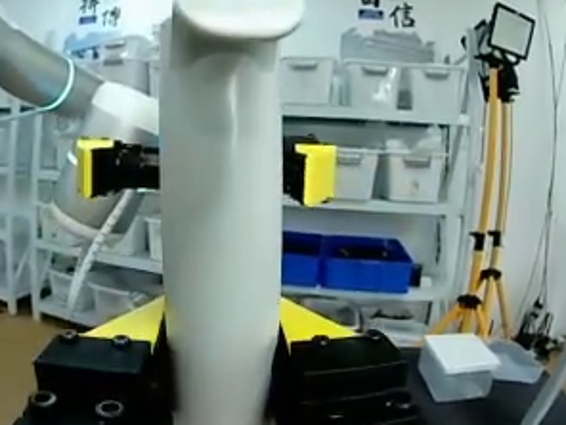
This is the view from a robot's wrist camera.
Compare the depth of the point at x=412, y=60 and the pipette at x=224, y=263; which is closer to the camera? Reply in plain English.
Looking at the point at x=412, y=60 and the pipette at x=224, y=263, what sits nearer the lens is the pipette at x=224, y=263.
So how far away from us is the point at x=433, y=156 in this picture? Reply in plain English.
The point at x=433, y=156 has a depth from the camera of 1.71m.
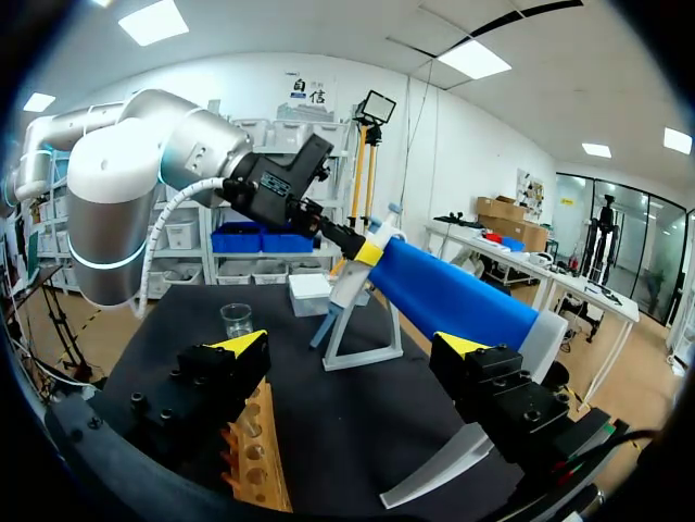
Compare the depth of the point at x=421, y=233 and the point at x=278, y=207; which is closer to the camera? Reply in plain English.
Looking at the point at x=421, y=233 and the point at x=278, y=207, what sits nearer the lens is the point at x=278, y=207.
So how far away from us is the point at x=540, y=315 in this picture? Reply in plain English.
The point at x=540, y=315 has a depth from the camera of 0.11m.
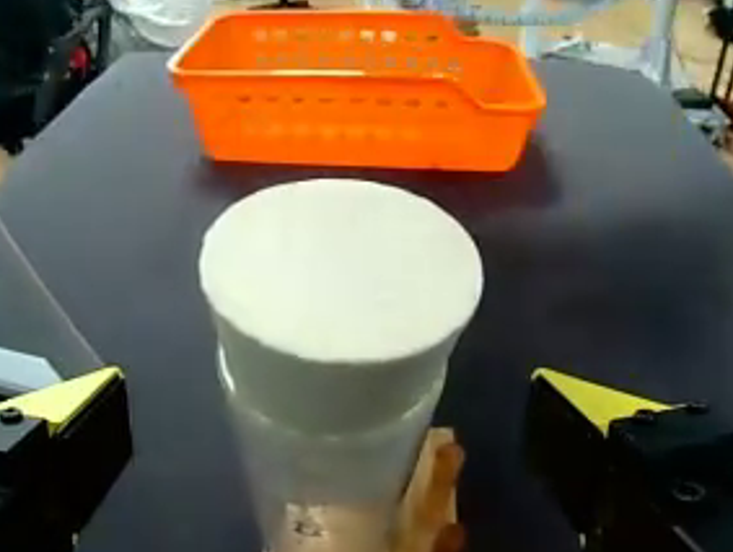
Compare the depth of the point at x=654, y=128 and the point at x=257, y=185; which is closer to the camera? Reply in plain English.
Looking at the point at x=654, y=128 and the point at x=257, y=185, what sits nearer the lens is the point at x=257, y=185.
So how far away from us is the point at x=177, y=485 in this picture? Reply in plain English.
The point at x=177, y=485 has a depth from the camera of 0.24m.
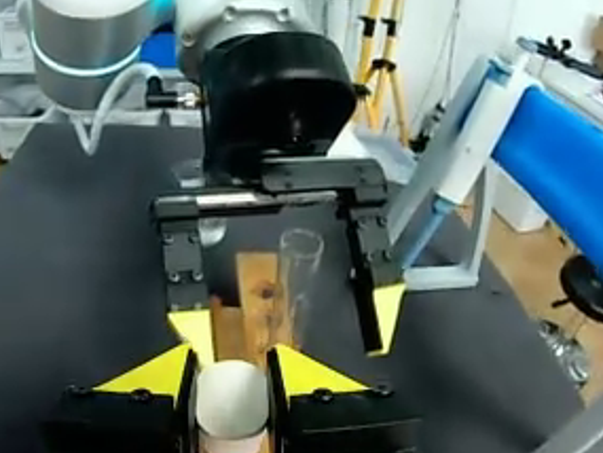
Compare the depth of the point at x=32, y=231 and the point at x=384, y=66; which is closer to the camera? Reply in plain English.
Looking at the point at x=32, y=231 and the point at x=384, y=66, what sits nearer the lens is the point at x=32, y=231.
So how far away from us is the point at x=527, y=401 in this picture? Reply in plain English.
The point at x=527, y=401 has a depth from the camera of 0.39m.
